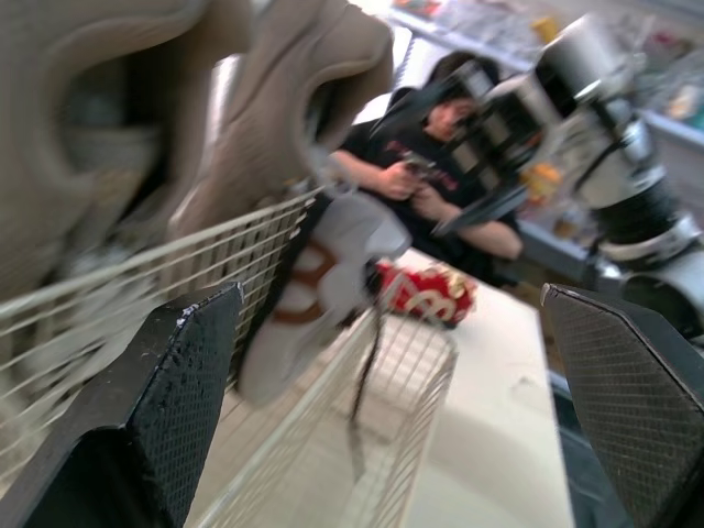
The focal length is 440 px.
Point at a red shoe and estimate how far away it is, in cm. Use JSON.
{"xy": [441, 294], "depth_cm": 57.6}
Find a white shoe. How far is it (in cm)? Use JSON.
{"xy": [358, 231], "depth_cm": 27.6}
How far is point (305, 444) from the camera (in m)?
0.34
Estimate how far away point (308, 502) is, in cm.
30.4
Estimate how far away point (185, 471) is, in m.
0.07
